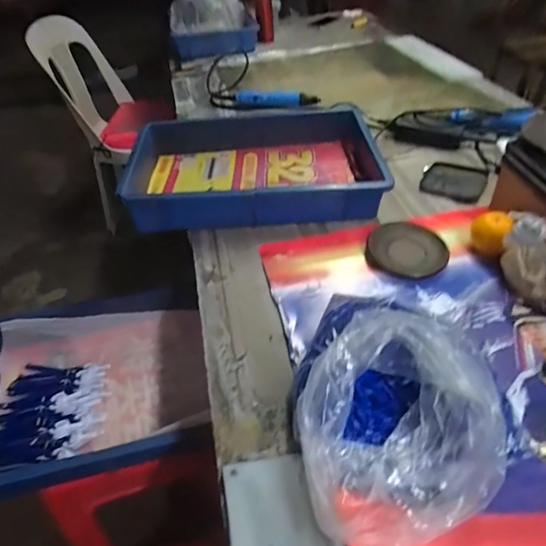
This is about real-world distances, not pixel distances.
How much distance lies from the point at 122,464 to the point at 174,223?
1.179ft

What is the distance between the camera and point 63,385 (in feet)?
2.114

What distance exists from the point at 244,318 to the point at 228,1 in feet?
4.734

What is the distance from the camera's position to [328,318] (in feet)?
1.631

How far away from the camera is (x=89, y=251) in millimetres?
1727

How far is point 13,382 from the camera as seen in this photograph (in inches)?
27.14

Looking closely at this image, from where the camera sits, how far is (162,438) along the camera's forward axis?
0.548m

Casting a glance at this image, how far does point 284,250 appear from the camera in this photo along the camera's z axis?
65.6cm

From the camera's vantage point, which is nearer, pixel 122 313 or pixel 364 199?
pixel 364 199

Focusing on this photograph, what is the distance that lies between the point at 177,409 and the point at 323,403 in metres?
0.359

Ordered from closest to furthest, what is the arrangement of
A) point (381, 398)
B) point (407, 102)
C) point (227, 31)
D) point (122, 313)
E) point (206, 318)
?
point (381, 398), point (206, 318), point (122, 313), point (407, 102), point (227, 31)

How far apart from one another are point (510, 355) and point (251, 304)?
0.322 meters

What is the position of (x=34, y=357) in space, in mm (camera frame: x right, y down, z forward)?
(-412, 147, 728)

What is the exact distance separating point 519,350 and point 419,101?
831 millimetres

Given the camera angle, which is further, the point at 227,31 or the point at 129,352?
the point at 227,31

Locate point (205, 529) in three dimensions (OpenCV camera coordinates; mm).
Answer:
(-132, 500, 821)

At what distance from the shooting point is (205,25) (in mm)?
1425

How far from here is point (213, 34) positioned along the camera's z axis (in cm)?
144.1

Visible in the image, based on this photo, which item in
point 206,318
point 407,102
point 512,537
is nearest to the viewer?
point 512,537

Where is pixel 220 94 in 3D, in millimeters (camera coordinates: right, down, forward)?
(-139, -477, 1126)

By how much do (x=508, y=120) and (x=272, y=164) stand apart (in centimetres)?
49.3

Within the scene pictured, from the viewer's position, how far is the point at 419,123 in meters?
0.889
